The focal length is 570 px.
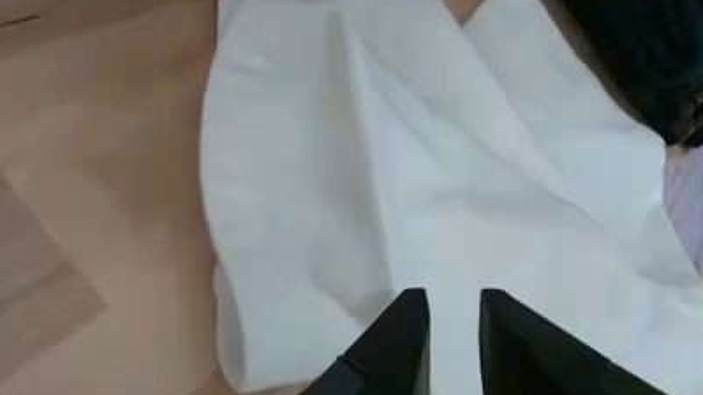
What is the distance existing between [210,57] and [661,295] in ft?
0.725

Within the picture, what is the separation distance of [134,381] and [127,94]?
0.078 meters

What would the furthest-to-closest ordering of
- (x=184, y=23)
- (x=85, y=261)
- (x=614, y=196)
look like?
(x=614, y=196), (x=184, y=23), (x=85, y=261)

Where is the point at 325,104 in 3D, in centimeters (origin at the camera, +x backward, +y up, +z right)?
(-18.0, 2.9, -0.8)

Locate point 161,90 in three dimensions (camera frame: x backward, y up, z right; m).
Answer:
(-0.169, 0.031, -0.055)

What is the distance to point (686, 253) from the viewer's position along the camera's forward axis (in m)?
0.302

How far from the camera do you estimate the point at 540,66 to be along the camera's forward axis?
11.19 inches

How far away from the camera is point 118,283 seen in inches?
5.61

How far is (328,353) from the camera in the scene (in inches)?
5.97

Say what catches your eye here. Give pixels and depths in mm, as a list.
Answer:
- cloth [414,175]: 188 mm

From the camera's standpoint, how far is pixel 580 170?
267 millimetres

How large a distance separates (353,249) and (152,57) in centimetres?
8.2

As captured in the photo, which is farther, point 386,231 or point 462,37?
point 462,37

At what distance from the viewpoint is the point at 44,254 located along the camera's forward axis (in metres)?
0.136

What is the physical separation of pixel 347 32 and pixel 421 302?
0.397 feet

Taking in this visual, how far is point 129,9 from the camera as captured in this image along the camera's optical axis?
0.174 m

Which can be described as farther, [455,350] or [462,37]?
[462,37]

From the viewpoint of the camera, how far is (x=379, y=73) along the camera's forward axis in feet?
0.638
